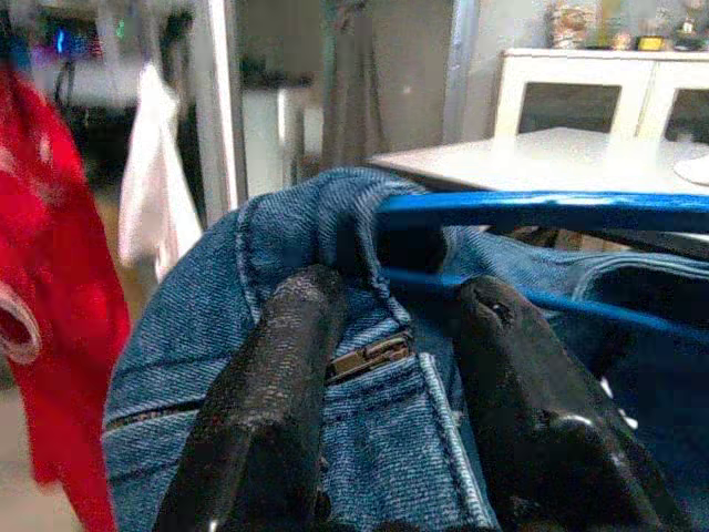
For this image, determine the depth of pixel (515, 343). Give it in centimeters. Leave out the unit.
7.2
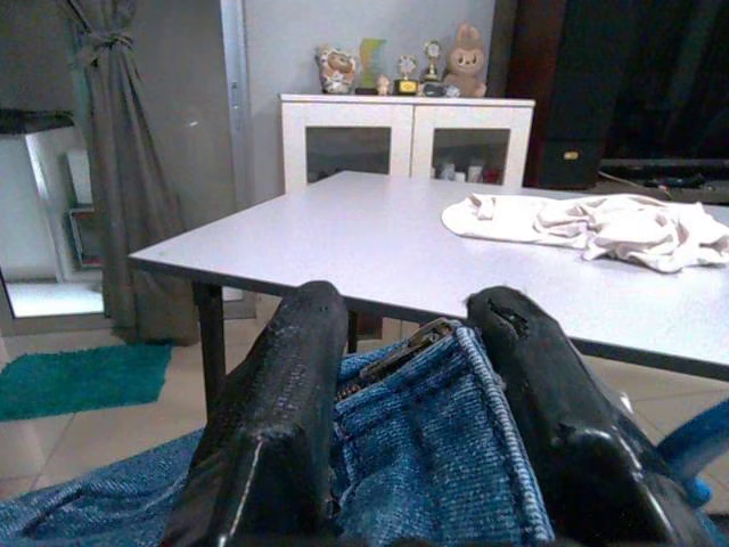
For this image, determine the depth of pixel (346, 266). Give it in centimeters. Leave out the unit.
55.9
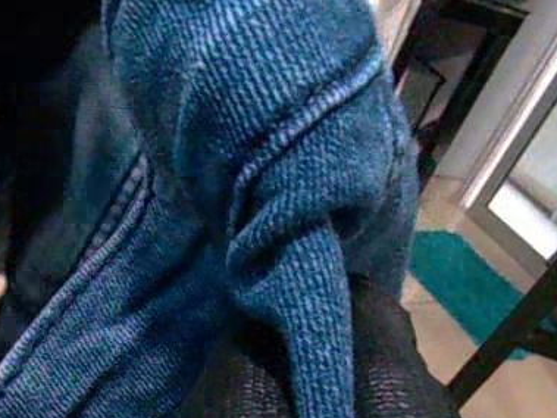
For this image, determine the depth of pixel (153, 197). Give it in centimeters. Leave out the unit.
10.5
